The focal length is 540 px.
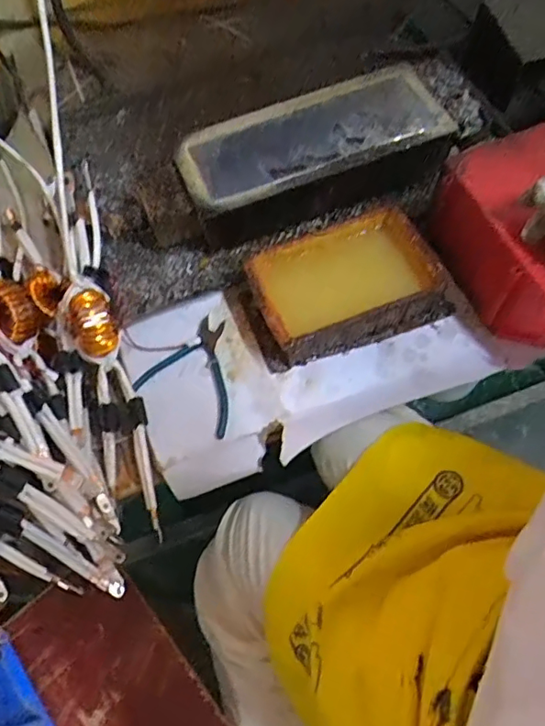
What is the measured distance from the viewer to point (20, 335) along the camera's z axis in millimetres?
617

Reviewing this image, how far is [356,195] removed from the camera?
2.439 feet

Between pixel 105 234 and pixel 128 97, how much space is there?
0.999ft

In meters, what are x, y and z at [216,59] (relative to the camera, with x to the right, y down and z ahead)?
(-0.097, -0.524, 0.935)

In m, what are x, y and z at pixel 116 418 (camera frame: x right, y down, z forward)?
(-0.182, 0.064, 0.631)

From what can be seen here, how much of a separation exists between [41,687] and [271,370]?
0.456 metres

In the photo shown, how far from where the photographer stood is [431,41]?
0.823 meters

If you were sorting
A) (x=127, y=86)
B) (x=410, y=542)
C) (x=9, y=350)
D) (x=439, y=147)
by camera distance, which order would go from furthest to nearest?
1. (x=127, y=86)
2. (x=439, y=147)
3. (x=9, y=350)
4. (x=410, y=542)

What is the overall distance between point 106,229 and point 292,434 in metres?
0.374

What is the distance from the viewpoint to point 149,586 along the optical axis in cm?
111.3

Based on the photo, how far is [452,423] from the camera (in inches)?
53.96

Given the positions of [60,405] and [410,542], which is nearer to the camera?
[410,542]

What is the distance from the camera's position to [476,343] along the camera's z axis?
0.635 metres

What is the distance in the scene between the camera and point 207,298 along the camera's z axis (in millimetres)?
686

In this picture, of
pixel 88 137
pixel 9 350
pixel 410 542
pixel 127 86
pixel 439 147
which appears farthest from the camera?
pixel 127 86

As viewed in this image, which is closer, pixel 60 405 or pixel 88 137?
pixel 60 405

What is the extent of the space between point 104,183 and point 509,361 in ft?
1.993

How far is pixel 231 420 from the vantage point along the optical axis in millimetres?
620

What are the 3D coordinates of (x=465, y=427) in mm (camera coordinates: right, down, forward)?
(488, 164, 1372)

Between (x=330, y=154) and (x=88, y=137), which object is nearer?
(x=330, y=154)

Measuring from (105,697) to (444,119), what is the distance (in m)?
0.806

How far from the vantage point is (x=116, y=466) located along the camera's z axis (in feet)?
2.082

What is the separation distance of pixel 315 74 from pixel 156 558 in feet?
3.347
